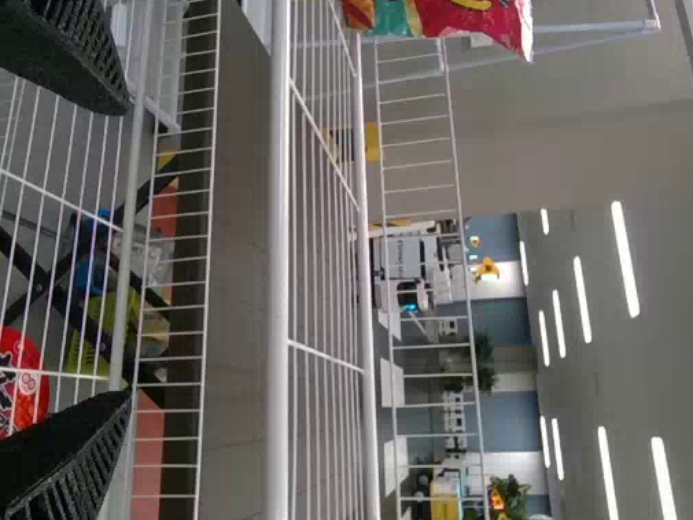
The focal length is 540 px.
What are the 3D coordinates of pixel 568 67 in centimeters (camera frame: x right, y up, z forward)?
(66.1, 57.4, 159.1)

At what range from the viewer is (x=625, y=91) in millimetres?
1532

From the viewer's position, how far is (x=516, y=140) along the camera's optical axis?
1.666m

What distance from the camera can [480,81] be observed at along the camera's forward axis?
164.1 cm

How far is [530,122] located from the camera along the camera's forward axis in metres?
1.576

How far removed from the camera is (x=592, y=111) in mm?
1534

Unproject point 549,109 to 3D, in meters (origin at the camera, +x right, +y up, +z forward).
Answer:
(0.592, 0.442, 1.566)

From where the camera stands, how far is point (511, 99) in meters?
1.604

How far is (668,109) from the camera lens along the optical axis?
1.521 metres

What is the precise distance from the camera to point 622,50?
157.0 centimetres

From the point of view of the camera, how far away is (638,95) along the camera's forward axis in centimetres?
151.9

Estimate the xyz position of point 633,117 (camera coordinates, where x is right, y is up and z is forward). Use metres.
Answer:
(0.834, 0.417, 1.556)
